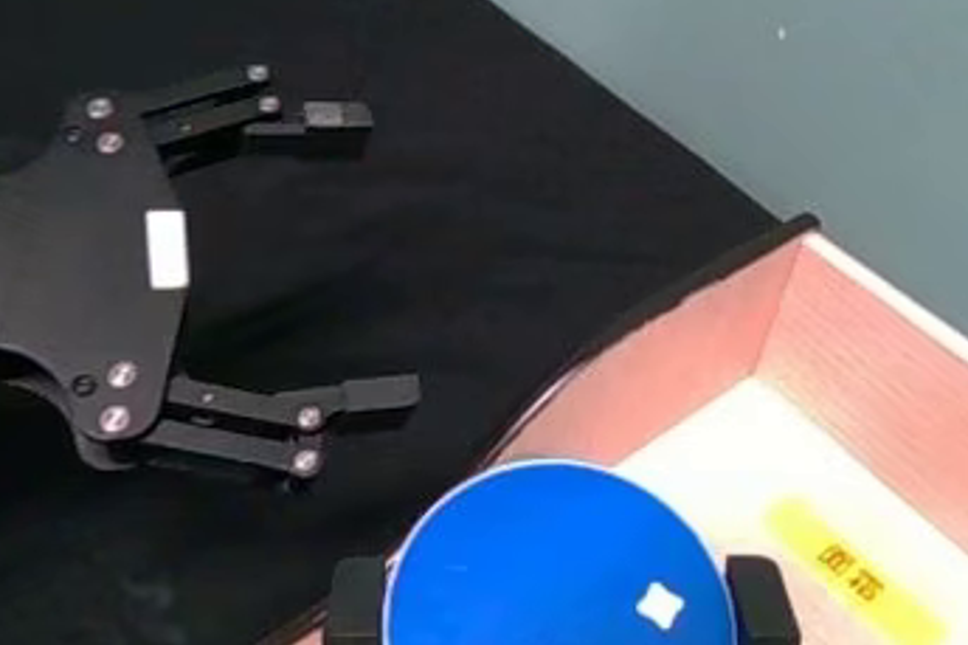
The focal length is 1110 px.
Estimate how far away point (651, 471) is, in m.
0.290
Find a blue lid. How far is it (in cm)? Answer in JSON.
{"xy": [558, 637], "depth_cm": 15.2}
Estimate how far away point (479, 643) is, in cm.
15.1
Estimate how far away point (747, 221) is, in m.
0.515
